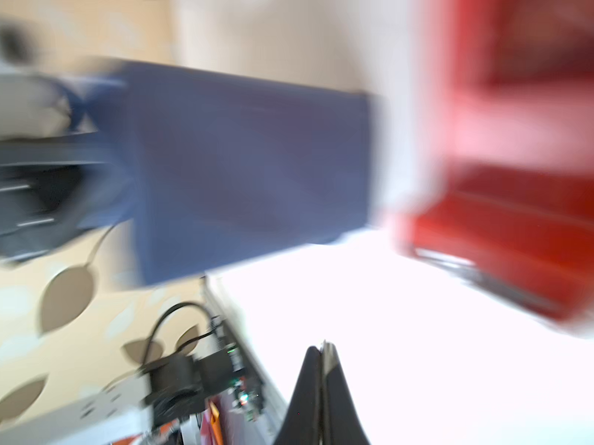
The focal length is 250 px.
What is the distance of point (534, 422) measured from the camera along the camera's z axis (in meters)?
0.103

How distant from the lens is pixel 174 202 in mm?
100

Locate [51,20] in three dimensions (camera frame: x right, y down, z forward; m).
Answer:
(-0.485, -0.375, 0.535)

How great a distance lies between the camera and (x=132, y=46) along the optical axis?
0.601 metres

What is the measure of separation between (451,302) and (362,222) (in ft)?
0.206

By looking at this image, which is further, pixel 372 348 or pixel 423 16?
pixel 372 348

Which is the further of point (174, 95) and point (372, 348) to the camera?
point (372, 348)

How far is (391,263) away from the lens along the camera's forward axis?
0.155 metres

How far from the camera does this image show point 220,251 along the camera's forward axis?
111mm

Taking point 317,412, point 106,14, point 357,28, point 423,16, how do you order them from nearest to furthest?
1. point 317,412
2. point 423,16
3. point 357,28
4. point 106,14

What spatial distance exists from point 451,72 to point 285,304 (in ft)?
0.836

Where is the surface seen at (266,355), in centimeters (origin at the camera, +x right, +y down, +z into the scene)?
(-4.2, 18.1, 37.3)

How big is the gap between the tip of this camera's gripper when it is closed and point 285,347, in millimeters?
237

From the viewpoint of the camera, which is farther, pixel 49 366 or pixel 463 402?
pixel 49 366

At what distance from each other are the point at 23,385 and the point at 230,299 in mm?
533

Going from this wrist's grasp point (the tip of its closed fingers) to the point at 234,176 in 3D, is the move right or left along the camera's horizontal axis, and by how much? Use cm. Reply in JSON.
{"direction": "left", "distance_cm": 3.5}

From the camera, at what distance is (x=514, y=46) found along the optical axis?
8.5 cm

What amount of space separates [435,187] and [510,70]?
0.169 ft

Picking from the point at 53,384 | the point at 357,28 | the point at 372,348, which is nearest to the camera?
the point at 357,28

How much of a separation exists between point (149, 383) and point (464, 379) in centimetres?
45.6

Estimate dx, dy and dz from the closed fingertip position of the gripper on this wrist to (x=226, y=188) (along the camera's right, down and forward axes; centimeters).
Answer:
(-3.8, -6.3, 1.4)

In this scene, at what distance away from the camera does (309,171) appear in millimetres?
130

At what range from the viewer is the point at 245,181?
11.4cm

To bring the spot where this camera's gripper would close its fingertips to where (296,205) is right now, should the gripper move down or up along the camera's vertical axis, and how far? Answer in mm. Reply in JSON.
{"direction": "up", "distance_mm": 57}

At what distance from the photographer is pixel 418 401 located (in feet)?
0.506

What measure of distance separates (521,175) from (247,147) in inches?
4.39

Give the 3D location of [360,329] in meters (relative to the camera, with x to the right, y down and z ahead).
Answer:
(0.050, 0.076, 0.190)
